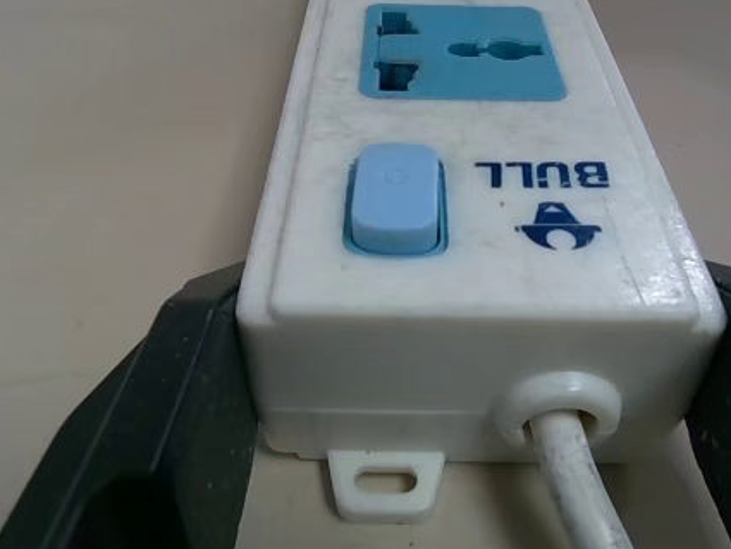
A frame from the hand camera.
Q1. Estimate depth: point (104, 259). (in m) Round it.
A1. Around 0.13 m.

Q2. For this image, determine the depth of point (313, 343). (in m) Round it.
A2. Around 0.08 m.

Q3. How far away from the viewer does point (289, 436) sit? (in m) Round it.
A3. Around 0.09 m.

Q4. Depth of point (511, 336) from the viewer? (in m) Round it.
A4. Around 0.08 m.

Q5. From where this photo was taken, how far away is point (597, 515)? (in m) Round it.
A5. Around 0.08 m.

